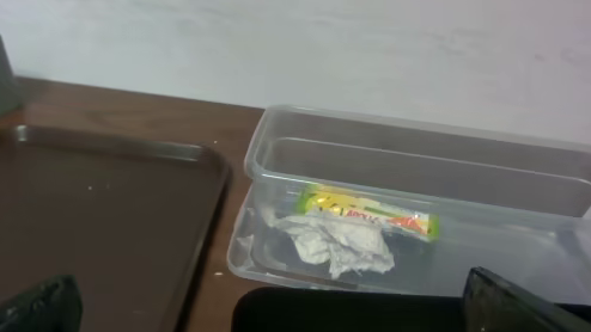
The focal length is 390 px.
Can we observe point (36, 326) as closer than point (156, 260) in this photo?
Yes

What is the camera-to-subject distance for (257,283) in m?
0.317

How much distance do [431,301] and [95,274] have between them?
25.1 centimetres

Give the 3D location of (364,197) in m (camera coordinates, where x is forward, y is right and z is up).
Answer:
(0.357, 0.061, -0.028)

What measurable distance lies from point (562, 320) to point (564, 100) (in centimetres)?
60.8

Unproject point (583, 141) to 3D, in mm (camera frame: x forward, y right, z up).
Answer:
(596, 416, 36)

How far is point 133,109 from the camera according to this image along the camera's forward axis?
56.2 cm

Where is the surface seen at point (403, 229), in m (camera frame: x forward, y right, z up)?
(0.362, 0.097, -0.058)

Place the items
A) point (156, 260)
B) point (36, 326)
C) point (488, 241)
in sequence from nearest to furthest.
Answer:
point (36, 326)
point (156, 260)
point (488, 241)

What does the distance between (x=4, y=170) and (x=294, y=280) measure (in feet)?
1.098

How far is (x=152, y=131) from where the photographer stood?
0.511 m

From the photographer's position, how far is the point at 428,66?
22.08 inches

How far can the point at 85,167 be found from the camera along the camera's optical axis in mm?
417

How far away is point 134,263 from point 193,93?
1.185 ft

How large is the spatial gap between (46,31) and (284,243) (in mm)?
537

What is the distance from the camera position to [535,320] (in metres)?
0.072

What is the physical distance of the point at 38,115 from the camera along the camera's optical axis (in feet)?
1.684

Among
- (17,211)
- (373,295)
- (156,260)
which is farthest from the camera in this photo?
(17,211)

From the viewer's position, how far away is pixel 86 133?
18.12 inches

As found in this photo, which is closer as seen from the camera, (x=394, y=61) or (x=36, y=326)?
(x=36, y=326)

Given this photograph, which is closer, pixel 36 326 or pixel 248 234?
pixel 36 326

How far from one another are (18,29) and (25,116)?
0.598 ft

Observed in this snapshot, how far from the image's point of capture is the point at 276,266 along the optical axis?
32.9 centimetres
